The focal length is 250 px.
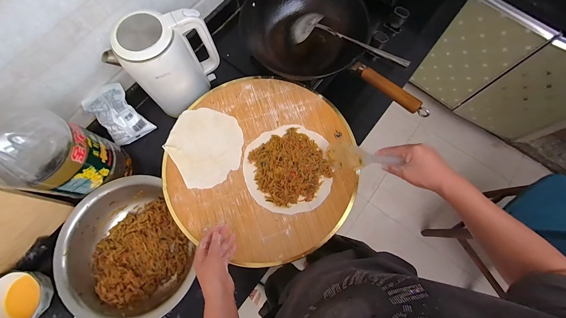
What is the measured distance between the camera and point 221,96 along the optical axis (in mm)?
638

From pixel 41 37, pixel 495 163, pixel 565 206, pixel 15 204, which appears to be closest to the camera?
pixel 41 37

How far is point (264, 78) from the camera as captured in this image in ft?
2.154

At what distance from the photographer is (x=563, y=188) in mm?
1075

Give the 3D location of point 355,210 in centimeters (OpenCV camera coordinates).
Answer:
(41.4, 29.2, 141.9)

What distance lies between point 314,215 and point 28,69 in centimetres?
64.7

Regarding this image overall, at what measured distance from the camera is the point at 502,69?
3.686 ft

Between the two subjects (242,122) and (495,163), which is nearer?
(242,122)

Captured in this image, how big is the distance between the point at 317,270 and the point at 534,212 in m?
1.354

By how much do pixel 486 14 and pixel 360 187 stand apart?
0.938m

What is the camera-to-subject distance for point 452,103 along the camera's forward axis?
4.759 ft

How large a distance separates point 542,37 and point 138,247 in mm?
1527

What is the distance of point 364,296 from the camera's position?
12.31 inches

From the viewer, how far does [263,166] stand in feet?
1.905

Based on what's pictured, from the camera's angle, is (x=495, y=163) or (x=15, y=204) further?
(x=495, y=163)

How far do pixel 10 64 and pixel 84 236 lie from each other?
0.383 meters

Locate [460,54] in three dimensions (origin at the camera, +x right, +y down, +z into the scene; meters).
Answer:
(0.855, -0.506, 1.200)

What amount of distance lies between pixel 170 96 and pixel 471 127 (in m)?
1.681

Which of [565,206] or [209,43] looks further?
[565,206]

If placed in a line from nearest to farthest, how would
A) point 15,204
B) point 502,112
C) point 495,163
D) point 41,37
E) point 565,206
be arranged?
point 41,37, point 15,204, point 565,206, point 502,112, point 495,163

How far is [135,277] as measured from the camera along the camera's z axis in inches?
23.20

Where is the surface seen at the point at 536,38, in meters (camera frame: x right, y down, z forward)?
(0.972, -0.461, 0.953)

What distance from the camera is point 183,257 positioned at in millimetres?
622
